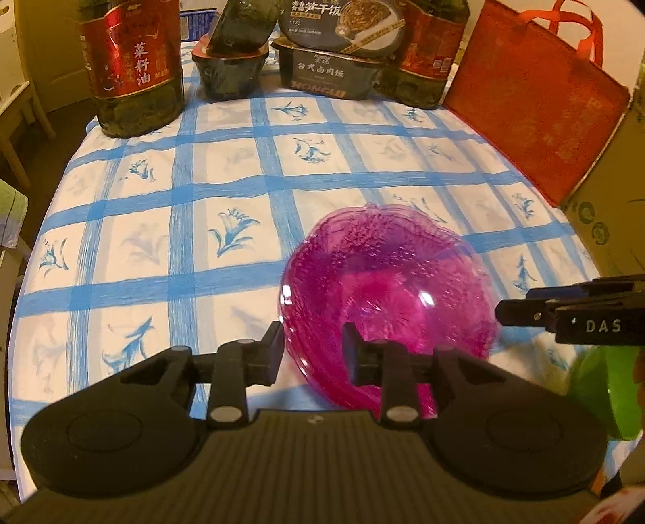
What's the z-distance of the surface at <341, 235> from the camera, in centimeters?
26.8 cm
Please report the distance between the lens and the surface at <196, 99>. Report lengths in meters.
0.451 m
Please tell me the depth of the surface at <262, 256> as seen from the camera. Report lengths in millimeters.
292 mm
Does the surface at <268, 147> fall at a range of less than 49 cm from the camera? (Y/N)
Y
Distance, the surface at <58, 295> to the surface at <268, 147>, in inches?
12.7 in
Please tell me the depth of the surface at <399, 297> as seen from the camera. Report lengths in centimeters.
27.8 cm
